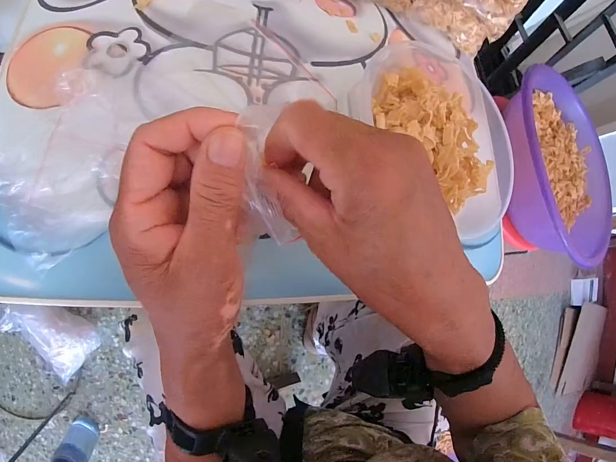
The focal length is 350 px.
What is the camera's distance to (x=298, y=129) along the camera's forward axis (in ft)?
0.480

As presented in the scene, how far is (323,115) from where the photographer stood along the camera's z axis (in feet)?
0.470

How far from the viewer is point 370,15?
14.58 inches

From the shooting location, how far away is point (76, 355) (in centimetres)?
56.7

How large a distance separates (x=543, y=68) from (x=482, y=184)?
455 mm

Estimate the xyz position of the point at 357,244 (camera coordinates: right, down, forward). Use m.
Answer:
(0.021, 0.006, 0.148)

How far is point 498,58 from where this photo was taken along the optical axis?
124.0 centimetres

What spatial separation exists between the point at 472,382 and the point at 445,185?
0.162 m

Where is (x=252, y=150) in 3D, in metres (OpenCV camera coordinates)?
(-0.025, -0.037, 0.155)

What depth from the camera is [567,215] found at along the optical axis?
57.4cm

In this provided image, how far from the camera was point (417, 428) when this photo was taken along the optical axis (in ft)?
1.327

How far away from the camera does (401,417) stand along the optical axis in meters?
0.410

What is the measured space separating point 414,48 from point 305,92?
186 millimetres

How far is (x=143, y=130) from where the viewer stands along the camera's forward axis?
0.436 ft

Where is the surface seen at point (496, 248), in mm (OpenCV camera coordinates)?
(248, 21, 406)
